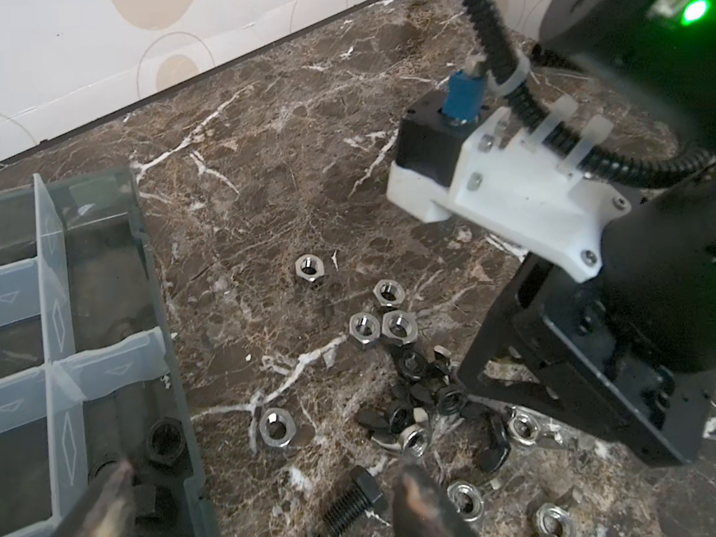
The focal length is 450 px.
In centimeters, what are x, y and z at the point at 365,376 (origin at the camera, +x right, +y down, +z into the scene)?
(0.1, 6.6, 31.2)

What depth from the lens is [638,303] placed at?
180 millimetres

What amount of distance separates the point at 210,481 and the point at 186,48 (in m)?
0.432

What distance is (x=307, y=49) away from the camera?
1.713 ft

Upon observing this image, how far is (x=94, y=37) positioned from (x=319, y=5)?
0.310m

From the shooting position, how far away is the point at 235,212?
371 millimetres

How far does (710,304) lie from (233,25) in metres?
0.515

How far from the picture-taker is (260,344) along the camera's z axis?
1.018ft

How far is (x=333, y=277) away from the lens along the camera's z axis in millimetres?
351

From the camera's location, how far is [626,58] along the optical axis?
0.384 ft

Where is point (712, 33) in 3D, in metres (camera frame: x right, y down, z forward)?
(0.072, -0.047, 0.109)

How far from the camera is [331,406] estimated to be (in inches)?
11.71

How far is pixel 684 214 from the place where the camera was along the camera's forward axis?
0.544ft

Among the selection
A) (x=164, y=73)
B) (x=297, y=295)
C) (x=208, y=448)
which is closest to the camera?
(x=208, y=448)

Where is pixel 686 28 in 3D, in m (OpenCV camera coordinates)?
(0.068, -0.048, 0.109)

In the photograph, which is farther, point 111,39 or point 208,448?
point 111,39

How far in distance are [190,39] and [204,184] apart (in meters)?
0.207

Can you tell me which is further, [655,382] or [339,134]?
[339,134]

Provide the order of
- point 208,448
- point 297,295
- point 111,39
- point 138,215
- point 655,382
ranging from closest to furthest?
point 655,382, point 208,448, point 138,215, point 297,295, point 111,39

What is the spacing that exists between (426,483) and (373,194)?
0.330 meters

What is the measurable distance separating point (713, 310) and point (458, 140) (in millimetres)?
93

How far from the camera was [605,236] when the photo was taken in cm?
19.1

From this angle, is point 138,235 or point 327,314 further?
point 327,314
